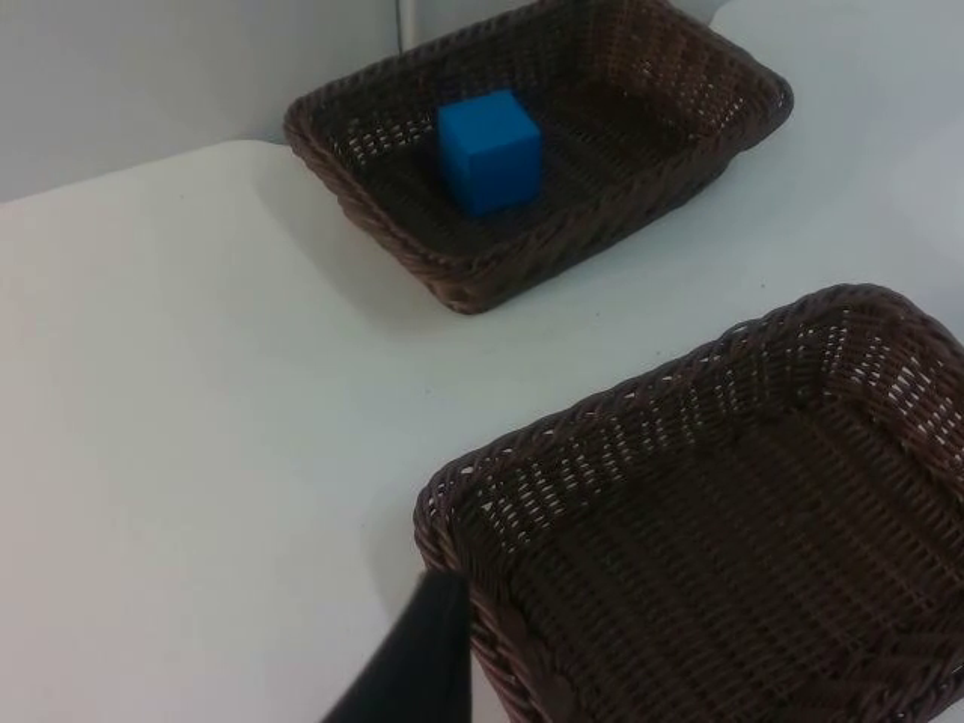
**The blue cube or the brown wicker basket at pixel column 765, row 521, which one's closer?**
the brown wicker basket

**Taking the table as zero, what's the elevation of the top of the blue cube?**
7.1 cm

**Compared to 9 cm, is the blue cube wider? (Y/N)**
N

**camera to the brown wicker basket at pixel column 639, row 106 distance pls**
67.3 cm

